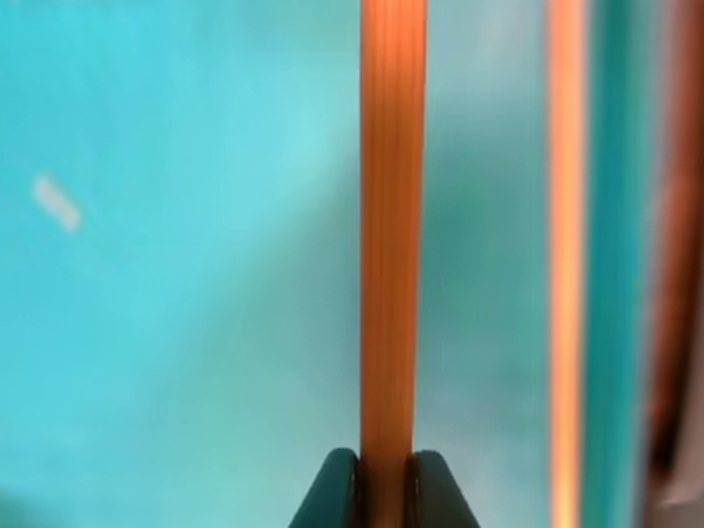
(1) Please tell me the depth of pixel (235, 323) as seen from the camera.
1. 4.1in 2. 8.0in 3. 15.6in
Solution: 2. 8.0in
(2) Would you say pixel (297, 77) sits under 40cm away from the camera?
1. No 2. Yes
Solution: 2. Yes
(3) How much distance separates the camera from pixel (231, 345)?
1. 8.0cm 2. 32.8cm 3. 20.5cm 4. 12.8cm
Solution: 3. 20.5cm
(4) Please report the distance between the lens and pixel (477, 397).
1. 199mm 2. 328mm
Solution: 1. 199mm
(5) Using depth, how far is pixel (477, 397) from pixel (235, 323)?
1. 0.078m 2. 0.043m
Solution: 1. 0.078m
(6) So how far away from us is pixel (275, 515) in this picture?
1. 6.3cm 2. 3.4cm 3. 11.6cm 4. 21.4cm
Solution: 4. 21.4cm
